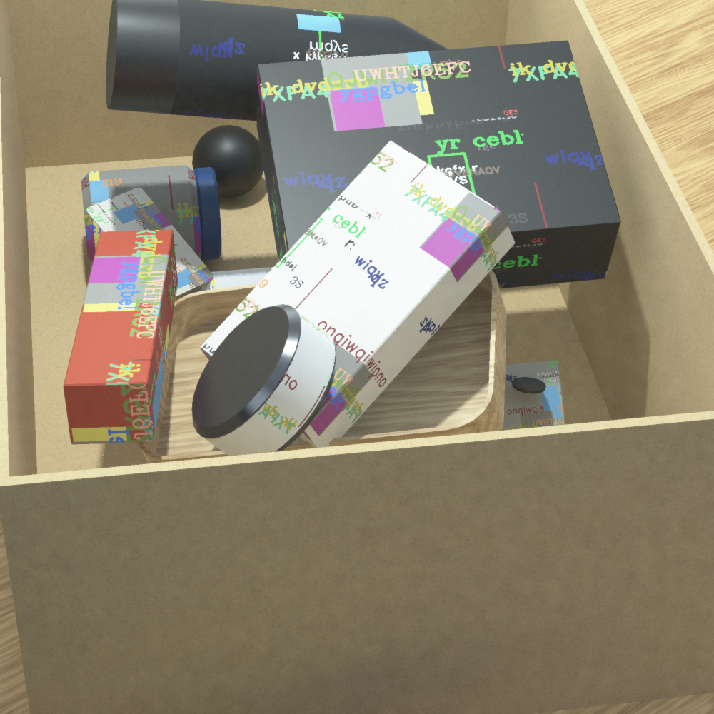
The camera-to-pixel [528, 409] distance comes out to 45 inches.
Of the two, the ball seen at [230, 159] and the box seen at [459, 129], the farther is the ball.
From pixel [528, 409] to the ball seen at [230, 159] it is 15 inches.
